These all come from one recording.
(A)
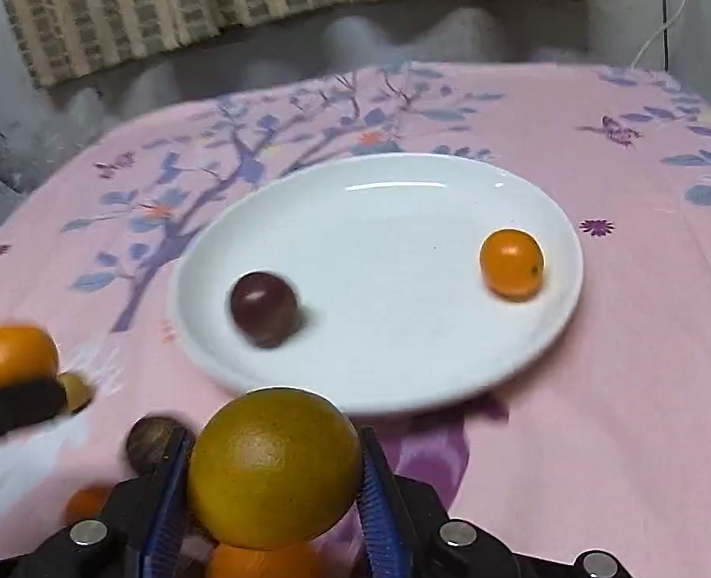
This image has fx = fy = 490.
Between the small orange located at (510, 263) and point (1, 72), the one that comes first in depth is the small orange located at (510, 263).
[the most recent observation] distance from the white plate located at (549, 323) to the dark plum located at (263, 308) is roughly fifteen centimetres
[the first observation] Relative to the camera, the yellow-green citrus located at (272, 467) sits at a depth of nine centimetres.
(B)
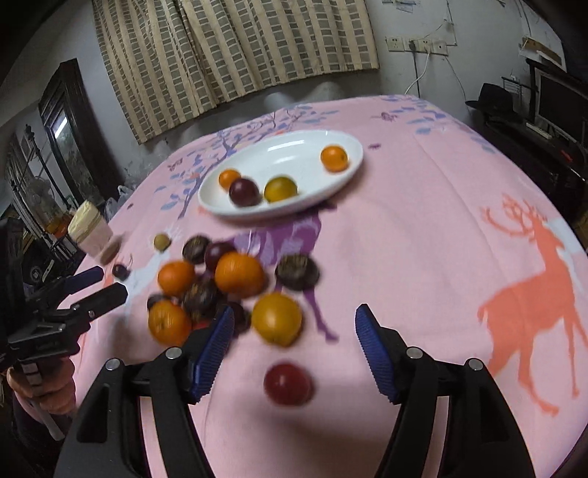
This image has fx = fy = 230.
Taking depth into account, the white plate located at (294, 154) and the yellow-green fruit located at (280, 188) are sixteen centimetres apart.
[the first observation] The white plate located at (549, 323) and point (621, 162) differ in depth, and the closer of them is the white plate located at (549, 323).
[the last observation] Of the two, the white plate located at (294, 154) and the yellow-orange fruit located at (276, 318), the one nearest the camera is the yellow-orange fruit.
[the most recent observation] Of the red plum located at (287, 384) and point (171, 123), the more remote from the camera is point (171, 123).
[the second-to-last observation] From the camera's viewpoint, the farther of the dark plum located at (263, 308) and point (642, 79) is point (642, 79).
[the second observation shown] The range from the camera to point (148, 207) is forty-four centimetres.
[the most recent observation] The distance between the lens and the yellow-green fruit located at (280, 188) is twenty-five centimetres.
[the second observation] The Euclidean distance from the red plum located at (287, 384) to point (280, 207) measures seventeen centimetres.
